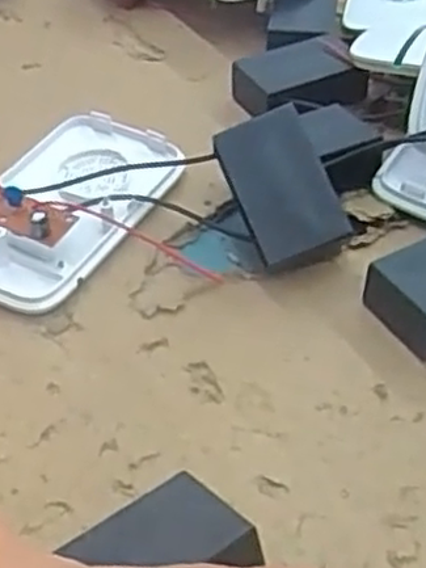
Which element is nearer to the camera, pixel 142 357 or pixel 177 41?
pixel 142 357

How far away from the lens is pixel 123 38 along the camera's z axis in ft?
1.339

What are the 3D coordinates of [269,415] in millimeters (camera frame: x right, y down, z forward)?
(16, 37, 255)

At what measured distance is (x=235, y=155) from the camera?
0.283 meters

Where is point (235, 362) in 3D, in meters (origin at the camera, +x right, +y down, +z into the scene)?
(0.006, 0.023, 0.267)

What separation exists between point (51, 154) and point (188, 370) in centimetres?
12.0

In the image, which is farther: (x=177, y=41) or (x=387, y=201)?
(x=177, y=41)

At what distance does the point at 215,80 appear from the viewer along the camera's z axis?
38.0cm

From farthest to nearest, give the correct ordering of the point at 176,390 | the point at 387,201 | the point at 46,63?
the point at 46,63 → the point at 387,201 → the point at 176,390

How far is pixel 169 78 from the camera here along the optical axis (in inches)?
15.14

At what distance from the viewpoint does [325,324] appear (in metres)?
0.278

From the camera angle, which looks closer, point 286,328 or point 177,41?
point 286,328

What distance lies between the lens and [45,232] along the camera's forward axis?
0.927ft

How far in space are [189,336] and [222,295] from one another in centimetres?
2.0

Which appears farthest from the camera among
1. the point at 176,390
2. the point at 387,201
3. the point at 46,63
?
the point at 46,63

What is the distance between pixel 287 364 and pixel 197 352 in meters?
0.028

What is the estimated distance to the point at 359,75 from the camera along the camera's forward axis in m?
0.350

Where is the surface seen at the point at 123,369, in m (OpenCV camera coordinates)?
(-0.027, 0.026, 0.268)

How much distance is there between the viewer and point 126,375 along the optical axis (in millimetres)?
266

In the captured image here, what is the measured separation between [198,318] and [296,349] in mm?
33

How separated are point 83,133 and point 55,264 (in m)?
0.076

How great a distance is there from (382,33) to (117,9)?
0.425ft

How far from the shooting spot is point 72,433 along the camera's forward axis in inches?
9.88
